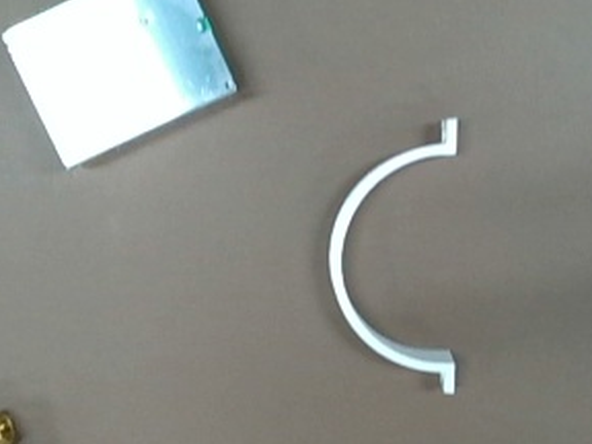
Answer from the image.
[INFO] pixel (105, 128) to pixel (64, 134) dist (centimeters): 2.8
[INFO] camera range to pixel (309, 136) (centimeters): 58.6
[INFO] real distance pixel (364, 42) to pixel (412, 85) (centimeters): 4.6
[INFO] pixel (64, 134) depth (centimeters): 54.6
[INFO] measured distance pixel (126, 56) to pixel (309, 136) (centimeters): 14.1
